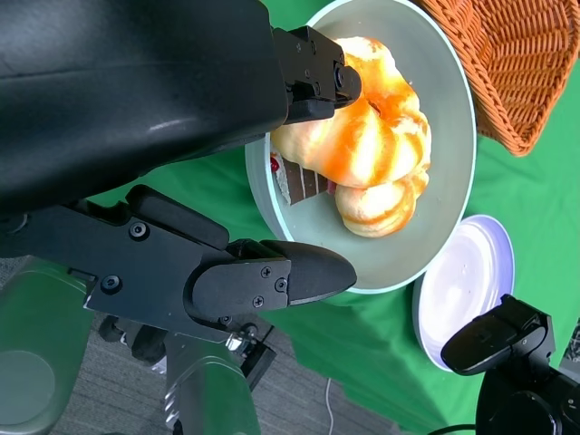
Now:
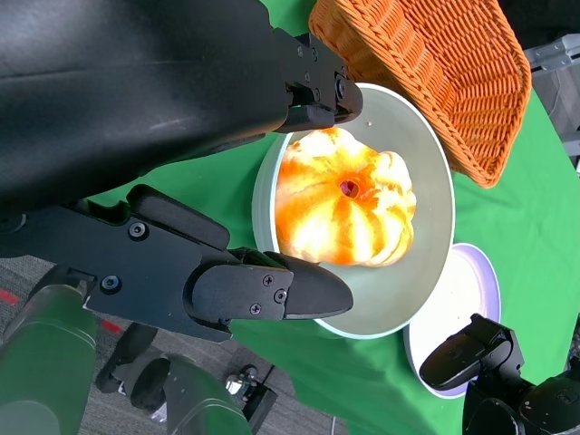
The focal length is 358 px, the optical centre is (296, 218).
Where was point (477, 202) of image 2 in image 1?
[502, 173]
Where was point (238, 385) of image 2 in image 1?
[238, 342]
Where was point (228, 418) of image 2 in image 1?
[228, 376]
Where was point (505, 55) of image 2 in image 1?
[556, 6]
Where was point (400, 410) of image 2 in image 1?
[401, 379]
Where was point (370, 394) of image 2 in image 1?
[372, 362]
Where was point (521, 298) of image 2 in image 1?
[534, 275]
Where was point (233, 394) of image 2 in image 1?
[233, 350]
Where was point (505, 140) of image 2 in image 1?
[544, 104]
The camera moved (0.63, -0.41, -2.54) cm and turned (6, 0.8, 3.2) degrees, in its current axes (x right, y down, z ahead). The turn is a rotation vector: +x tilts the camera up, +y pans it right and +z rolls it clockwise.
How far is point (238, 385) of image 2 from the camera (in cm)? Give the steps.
In image 1: (238, 342)
Lens distortion: small
Corrected for the turn = (238, 342) rotated by (-6, -0.8, -3.2) degrees = (239, 389)
Shift in y = 389 − 385 = 4 px, too small to triangulate
Depth ≈ 97.2 cm
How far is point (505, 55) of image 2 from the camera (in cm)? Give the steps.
In image 1: (556, 6)
Lens distortion: small
Corrected for the turn = (556, 6) rotated by (-6, -0.8, -3.2) degrees = (524, 43)
Shift in x = 524 − 505 = 19 px
Pixels from centre = 524 − 296 = 228 px
Depth = (focal length × move right − pixels from centre × move ahead) ÷ shift = (358 × 0.63 − 228 × (-2.54)) ÷ 19 = (225.54 − (-579.12)) ÷ 19 = 804.66 ÷ 19 = 42.4 cm
